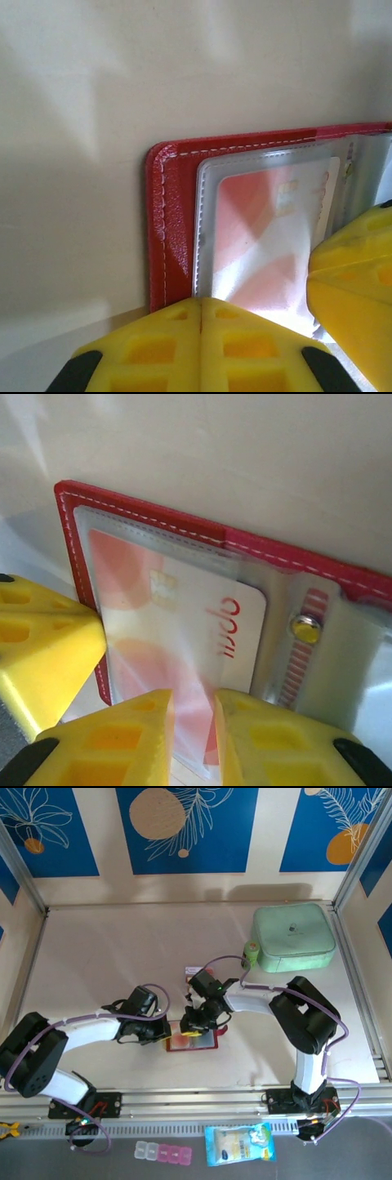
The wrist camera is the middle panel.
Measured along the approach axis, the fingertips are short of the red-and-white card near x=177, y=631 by 0.7cm.
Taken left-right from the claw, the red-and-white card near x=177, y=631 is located 0.6cm left.
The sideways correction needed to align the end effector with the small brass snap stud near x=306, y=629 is 2.2cm right.
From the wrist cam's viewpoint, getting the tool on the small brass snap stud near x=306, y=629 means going up.
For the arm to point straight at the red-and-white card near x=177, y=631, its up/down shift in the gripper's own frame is 2.1cm up.
